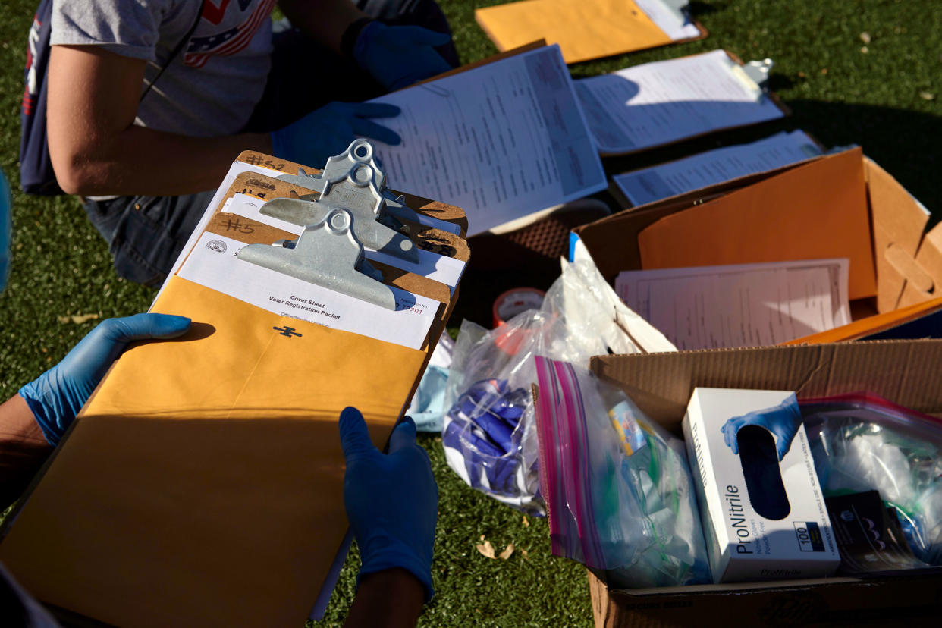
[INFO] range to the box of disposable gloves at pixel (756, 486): 90.7 centimeters
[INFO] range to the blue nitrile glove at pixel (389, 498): 69.5 centimeters
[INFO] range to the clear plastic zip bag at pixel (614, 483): 88.7 centimeters
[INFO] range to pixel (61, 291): 130.6 centimeters
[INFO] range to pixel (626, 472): 90.5 centimeters
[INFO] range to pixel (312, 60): 131.5 centimeters
